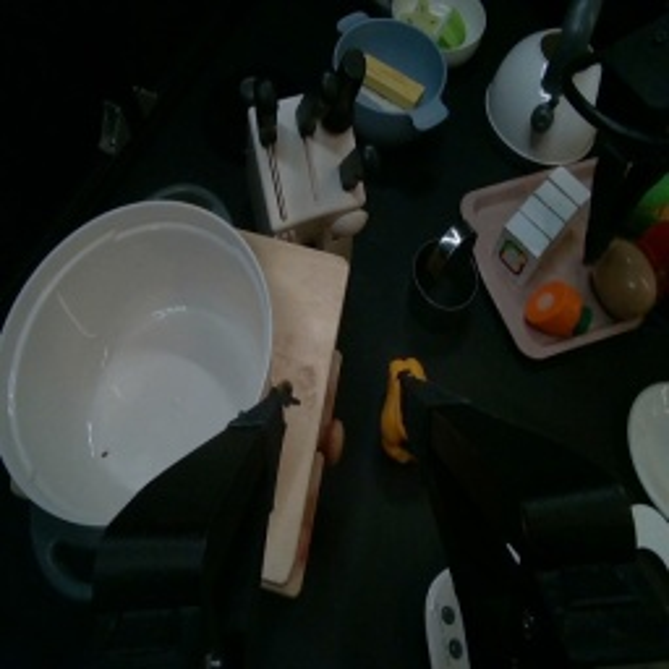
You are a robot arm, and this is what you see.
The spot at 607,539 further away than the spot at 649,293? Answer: no
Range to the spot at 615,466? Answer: 38 centimetres
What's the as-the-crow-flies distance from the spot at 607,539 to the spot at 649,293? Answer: 45 centimetres
